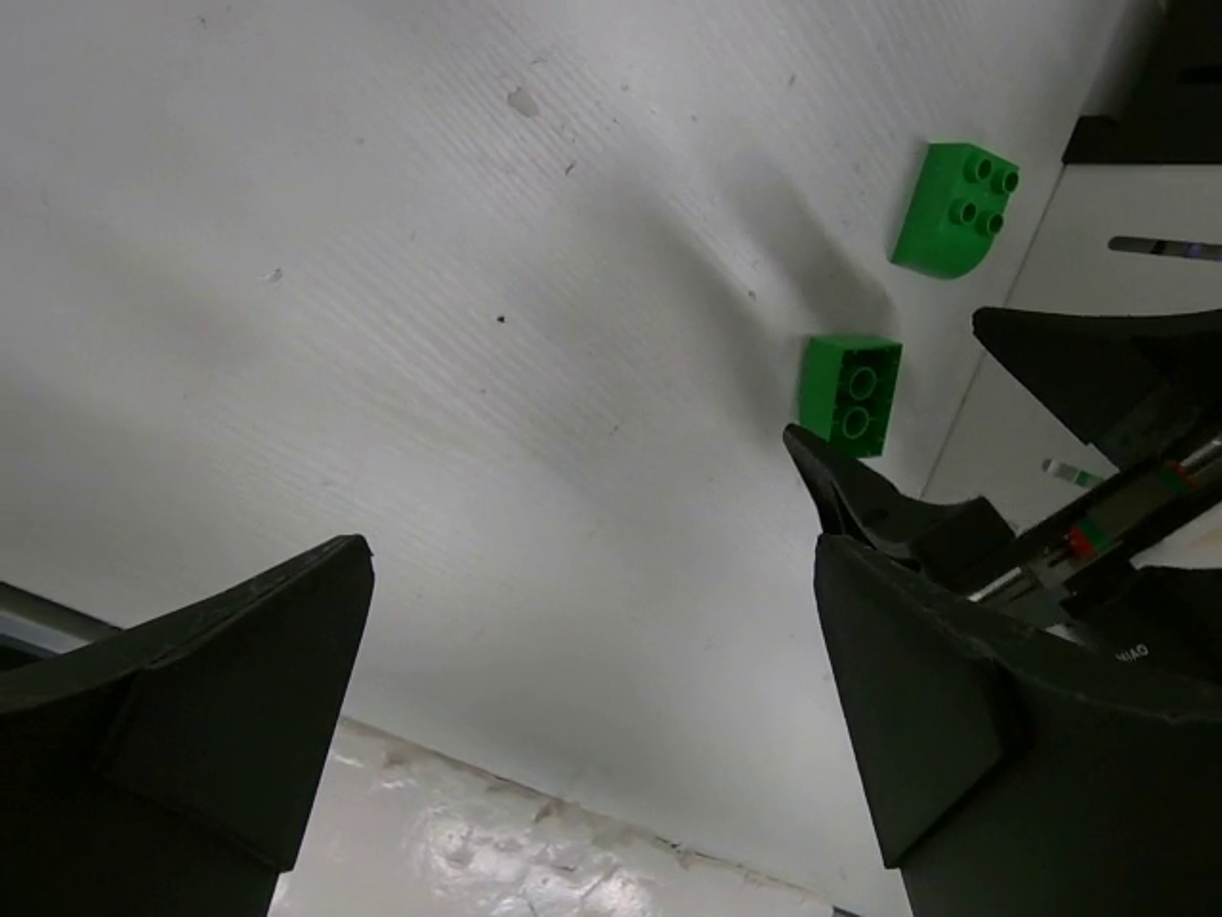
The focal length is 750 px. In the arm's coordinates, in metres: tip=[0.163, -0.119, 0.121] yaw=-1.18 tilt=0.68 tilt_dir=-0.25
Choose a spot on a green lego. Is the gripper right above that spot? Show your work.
Green lego: pixel (965, 186)
Where the gripper would land: (448, 408)
Gap right in the image ≈ 0.197 m
Gap up in the image ≈ 0.067 m
Image right, in the arm's axes = (cos(yaw), sin(yaw)) = (cos(-1.18), sin(-1.18)) = (0.381, -0.925)
Image up, in the arm's axes = (-sin(yaw), cos(yaw)) = (0.925, 0.381)
Move = gap right × image right + gap up × image up = 0.197 × (0.381, -0.925) + 0.067 × (0.925, 0.381) = (0.137, -0.157) m
Target = tip + move = (0.163, -0.119) + (0.137, -0.157) = (0.300, -0.276) m
Length of the move = √(0.137² + (-0.157)²) = 0.208 m
Lined up (within 0.02 m)? 0.208 ≥ 0.02, so no
